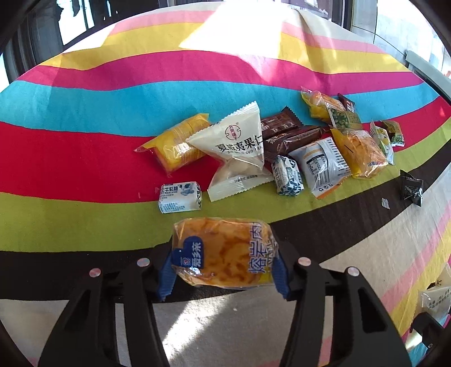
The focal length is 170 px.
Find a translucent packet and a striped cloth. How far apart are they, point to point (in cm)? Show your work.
Translucent packet: pixel (234, 140), depth ≈ 13.4 cm
Striped cloth: pixel (79, 196), depth ≈ 10.4 cm
Difference in the image plane ≈ 13.3 cm
Depth difference = 13.4 - 10.4 = 3.0 cm
Total distance = sqrt(difference in the image plane^2 + depth difference^2) = sqrt(13.3^2 + 3.0^2) = 13.6 cm
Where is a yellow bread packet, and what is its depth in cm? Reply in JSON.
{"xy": [174, 153], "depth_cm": 13.2}
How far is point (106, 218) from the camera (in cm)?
12.1
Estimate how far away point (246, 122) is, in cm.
13.2
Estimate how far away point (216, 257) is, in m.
0.082
